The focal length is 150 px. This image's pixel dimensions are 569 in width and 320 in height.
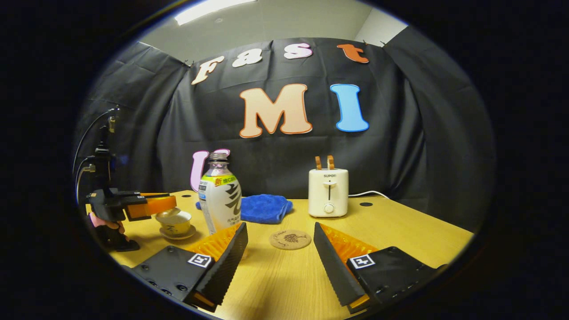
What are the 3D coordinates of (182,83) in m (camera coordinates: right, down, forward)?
(-0.917, -0.818, 0.834)

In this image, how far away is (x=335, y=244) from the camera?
9.3 cm

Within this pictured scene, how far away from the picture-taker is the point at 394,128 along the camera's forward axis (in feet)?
2.031

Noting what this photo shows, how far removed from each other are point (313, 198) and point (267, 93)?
72.5 centimetres

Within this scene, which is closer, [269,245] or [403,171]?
[269,245]

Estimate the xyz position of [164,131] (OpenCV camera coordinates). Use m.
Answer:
(-0.951, -0.291, 0.804)

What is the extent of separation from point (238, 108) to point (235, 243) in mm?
892

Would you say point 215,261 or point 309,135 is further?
point 309,135

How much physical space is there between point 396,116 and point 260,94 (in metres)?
0.838

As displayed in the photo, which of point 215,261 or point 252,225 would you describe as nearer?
point 215,261

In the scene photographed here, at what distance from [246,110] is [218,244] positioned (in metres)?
0.860

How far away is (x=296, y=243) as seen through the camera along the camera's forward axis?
30.2 cm

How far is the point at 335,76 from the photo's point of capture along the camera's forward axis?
692 millimetres

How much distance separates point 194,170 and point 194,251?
92.3cm

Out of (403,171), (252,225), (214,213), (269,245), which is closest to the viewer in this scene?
(214,213)

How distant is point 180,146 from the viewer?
0.826 m

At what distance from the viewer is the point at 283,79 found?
29.94 inches

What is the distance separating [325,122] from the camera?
0.723m

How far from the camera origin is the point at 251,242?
312mm

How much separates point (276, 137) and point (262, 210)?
0.450 meters

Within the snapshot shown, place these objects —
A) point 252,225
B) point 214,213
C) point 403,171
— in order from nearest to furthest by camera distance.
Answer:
point 214,213, point 252,225, point 403,171

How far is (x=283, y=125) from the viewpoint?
0.769m

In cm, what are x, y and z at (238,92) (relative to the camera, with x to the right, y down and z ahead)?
(-31.2, -54.2, 81.1)
